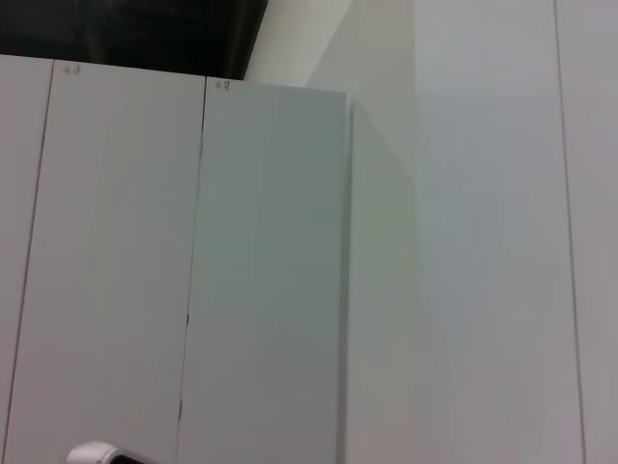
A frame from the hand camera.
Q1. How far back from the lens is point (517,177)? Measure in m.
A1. 0.695

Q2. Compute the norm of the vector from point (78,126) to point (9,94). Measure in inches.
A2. 6.7

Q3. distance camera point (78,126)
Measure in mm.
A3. 1327

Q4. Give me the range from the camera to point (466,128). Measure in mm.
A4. 815

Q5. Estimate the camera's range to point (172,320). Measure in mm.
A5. 1288

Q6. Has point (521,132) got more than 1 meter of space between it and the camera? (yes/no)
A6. No.

